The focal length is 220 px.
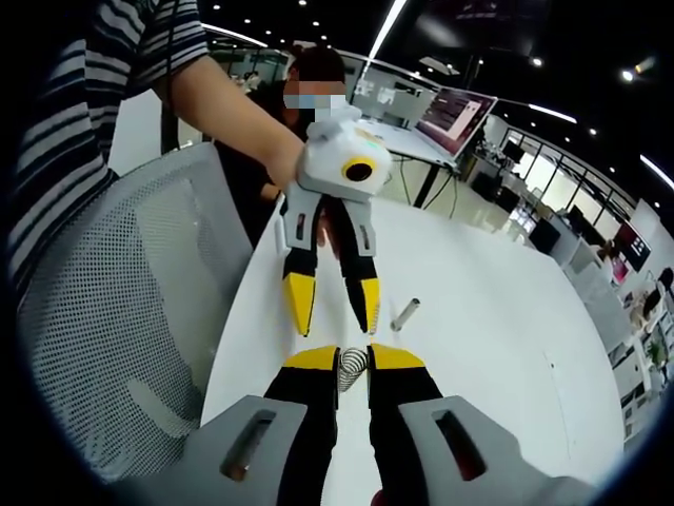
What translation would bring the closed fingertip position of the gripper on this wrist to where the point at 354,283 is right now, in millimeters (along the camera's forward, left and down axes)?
(69, -3, -33)

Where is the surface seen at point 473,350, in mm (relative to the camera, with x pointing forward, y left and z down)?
(277, -195, 153)

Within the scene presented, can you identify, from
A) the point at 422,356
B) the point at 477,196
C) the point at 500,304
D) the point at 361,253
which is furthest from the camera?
the point at 477,196

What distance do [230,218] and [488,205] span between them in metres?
4.76

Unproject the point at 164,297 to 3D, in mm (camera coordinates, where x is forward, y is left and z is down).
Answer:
(160, 176, 46)

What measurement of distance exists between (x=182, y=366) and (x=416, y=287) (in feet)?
1.15

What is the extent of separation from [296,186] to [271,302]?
0.15m

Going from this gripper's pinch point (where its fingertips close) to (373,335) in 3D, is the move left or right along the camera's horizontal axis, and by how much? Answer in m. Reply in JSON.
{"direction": "right", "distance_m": 0.030}

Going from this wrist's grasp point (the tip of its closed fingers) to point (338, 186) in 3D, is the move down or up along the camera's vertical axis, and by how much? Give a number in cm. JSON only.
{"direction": "up", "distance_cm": 11.9}

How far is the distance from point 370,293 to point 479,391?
9.01 inches

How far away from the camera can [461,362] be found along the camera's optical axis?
0.26 metres

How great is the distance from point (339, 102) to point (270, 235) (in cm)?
25.3

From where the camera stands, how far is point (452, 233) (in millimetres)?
556

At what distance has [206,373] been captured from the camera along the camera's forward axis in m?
0.19

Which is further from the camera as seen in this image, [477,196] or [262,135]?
[477,196]

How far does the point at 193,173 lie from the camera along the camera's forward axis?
19.7 centimetres

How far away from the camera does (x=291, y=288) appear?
165 mm

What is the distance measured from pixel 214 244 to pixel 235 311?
0.286 ft

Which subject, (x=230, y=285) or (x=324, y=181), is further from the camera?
(x=230, y=285)

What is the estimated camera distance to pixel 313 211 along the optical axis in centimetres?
19.3

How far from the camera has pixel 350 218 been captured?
0.691 feet

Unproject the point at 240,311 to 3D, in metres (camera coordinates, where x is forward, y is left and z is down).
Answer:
(0.239, 0.126, 0.073)

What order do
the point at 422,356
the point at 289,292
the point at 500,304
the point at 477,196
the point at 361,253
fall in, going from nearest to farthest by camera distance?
the point at 289,292 < the point at 361,253 < the point at 422,356 < the point at 500,304 < the point at 477,196

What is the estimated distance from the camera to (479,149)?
375.0 centimetres

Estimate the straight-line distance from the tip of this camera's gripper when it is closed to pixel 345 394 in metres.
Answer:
0.11

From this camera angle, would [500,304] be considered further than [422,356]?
Yes

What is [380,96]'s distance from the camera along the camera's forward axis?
4107mm
